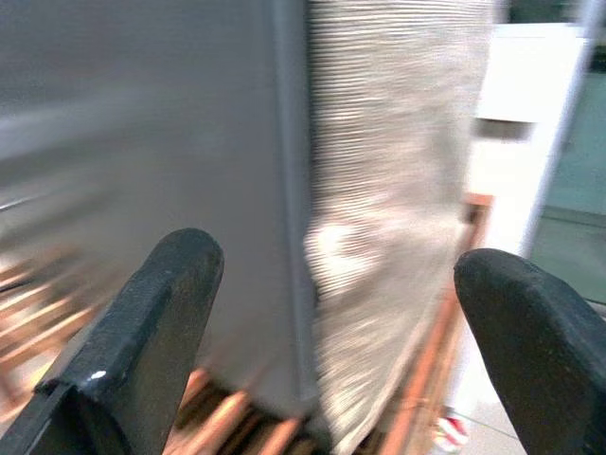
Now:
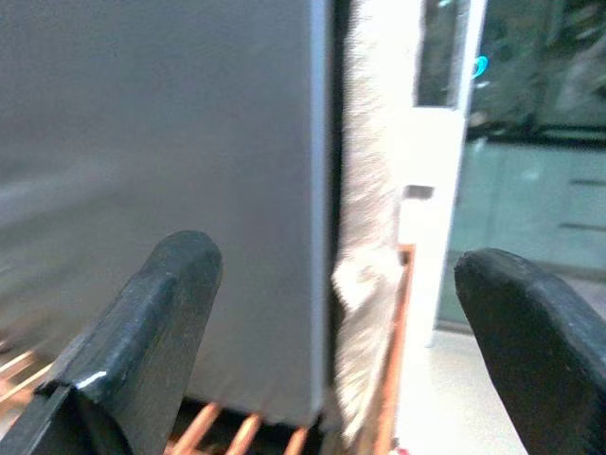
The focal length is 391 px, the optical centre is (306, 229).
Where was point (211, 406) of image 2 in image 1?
[206, 369]
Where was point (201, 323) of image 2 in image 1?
on the gripper
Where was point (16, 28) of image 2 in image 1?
out of view
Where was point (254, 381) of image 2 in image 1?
[247, 352]
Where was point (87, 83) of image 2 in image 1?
out of view
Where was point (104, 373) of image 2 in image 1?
on the gripper
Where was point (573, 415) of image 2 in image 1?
on the gripper
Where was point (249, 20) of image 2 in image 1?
out of view
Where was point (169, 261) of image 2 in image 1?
on the gripper
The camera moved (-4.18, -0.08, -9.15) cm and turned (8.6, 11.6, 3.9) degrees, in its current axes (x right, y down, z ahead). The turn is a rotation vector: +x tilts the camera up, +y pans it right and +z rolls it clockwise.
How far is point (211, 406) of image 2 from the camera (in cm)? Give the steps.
In image 1: (206, 369)
Lens distortion: small
With the camera's turn undone = (206, 369) rotated by (-8.6, -11.6, -3.9) degrees = (118, 465)
Shift in x = 118 − 211 = -93 px
Pixels from centre = 118 − 306 = -188 px
Depth = (focal length × move right − pixels from centre × move ahead) ÷ shift = (391 × (-4.18) − (-188) × (-9.15)) ÷ (-93) = (-1634.38 − 1720.2) ÷ (-93) = -3354.58 ÷ (-93) = 36.1 cm
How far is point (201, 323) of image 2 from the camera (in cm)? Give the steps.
In image 1: it moves with the camera, so can't triangulate
Depth by eye ≈ 8.9 cm
